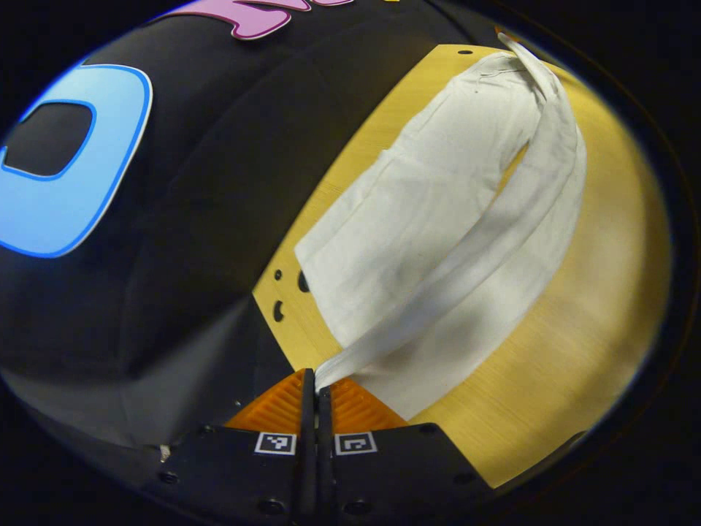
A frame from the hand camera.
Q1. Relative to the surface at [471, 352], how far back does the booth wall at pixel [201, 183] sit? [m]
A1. 0.050

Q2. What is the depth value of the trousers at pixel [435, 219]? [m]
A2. 0.288

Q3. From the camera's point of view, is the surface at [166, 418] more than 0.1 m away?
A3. Yes

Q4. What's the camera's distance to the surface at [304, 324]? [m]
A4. 0.367

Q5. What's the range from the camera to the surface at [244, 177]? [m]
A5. 0.298

